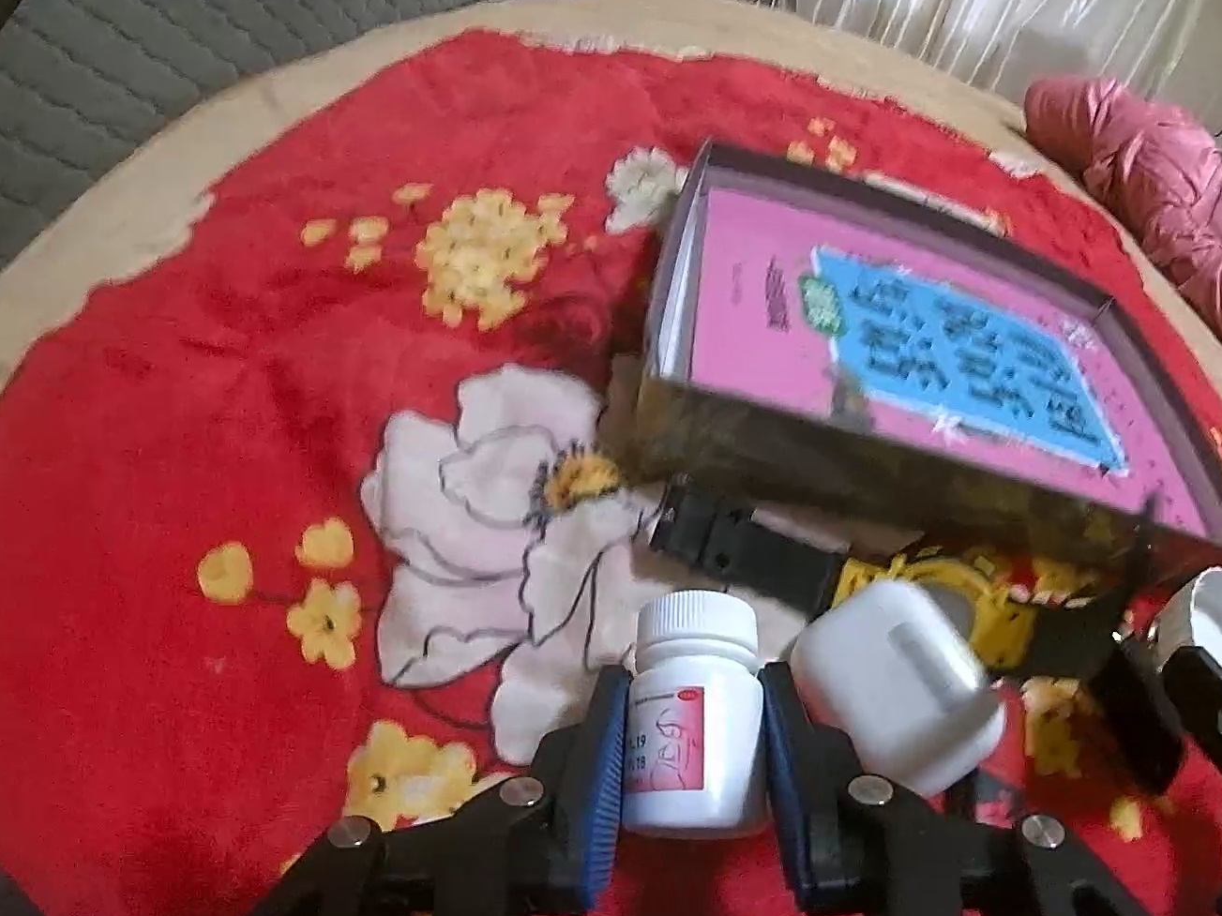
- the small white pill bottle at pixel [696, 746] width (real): 2.5 cm
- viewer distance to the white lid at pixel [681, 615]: 11.0 cm
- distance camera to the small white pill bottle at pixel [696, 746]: 9.6 cm
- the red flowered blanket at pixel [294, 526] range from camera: 13.2 cm
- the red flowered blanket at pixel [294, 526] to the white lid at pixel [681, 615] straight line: 11.2 cm
